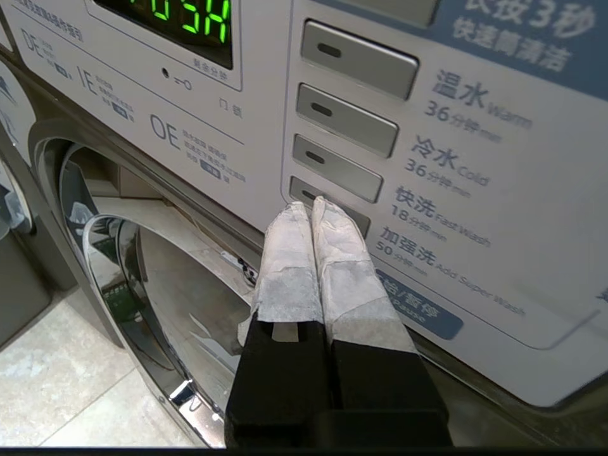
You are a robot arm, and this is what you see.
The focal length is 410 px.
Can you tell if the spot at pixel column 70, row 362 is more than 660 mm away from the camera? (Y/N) Y
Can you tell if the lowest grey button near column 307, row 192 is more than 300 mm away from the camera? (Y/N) N
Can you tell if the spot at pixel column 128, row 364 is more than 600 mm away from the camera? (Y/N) Y
